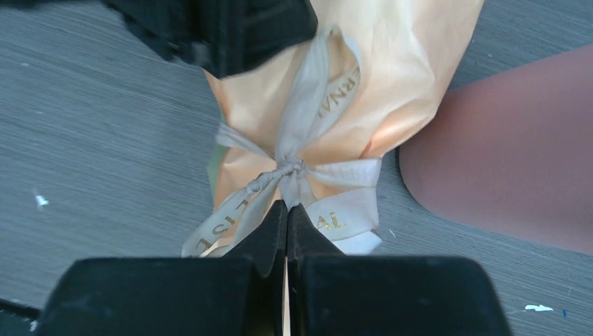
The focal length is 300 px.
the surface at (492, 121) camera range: 172 millimeters.
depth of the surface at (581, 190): 123 millimeters.
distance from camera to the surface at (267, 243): 90 millimeters.
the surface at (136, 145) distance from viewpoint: 283 millimeters.
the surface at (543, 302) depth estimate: 302 millimeters.
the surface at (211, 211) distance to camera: 288 millimeters.
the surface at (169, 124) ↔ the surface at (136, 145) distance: 38 millimeters.
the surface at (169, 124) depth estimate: 284 millimeters.
